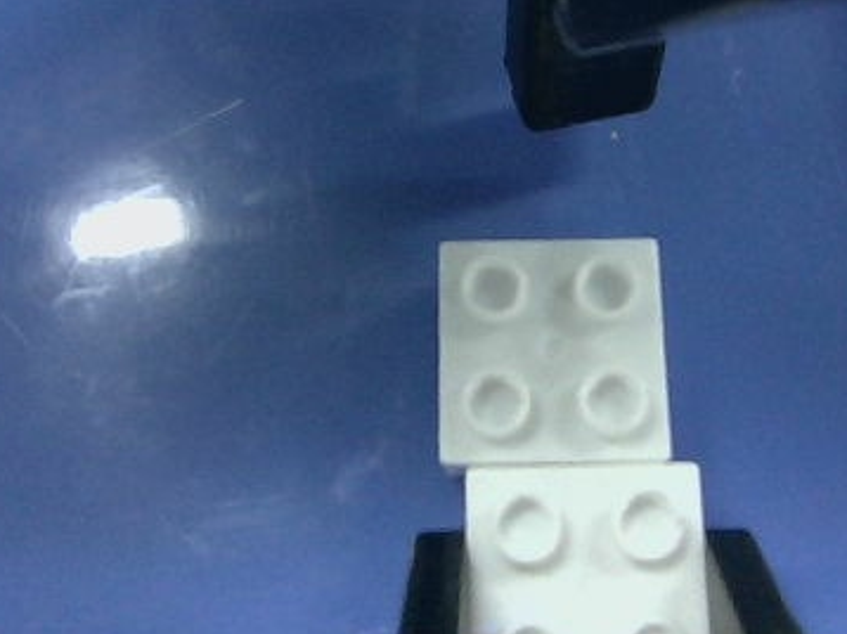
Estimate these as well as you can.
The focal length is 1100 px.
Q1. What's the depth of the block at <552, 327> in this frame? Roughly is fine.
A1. 156 mm.

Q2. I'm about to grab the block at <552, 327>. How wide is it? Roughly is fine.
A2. 31 mm.

